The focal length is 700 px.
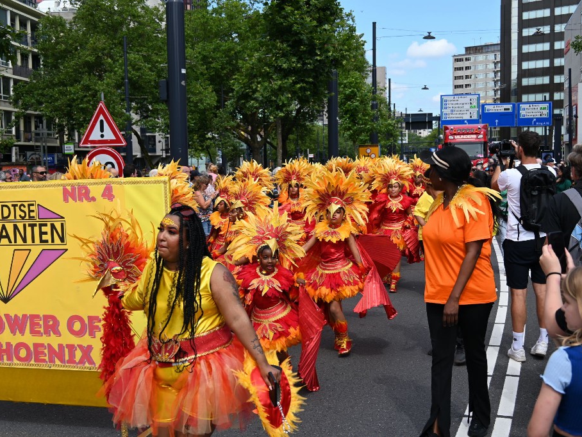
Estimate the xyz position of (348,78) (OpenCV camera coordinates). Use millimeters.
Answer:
(2619, -6382, 31828)

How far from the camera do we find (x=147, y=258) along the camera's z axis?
4471 mm

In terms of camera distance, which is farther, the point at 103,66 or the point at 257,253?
the point at 103,66

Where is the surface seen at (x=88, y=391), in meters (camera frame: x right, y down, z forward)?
(-1.52, 1.29, 5.21)

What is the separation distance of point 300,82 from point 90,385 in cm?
1296

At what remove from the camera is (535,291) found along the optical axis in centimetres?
687

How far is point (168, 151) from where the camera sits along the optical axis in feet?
210

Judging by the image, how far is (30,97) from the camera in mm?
44754

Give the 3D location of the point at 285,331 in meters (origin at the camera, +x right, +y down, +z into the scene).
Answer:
(-0.05, 0.98, 6.07)

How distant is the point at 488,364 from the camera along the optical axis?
678cm

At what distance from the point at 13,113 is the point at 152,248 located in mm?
63294

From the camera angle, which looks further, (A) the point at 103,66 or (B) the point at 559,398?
(A) the point at 103,66

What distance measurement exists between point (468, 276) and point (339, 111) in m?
29.8

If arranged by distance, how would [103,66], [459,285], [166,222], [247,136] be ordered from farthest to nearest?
1. [247,136]
2. [103,66]
3. [459,285]
4. [166,222]

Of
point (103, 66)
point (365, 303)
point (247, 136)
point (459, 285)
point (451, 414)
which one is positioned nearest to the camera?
point (459, 285)

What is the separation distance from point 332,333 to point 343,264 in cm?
127

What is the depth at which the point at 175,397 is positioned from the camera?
3656 millimetres

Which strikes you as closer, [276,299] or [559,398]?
[559,398]

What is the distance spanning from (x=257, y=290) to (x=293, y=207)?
204 inches

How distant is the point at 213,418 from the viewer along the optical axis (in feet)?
11.7

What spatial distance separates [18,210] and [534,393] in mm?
4460

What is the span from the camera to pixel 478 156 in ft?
132

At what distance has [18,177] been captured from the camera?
82.7 feet
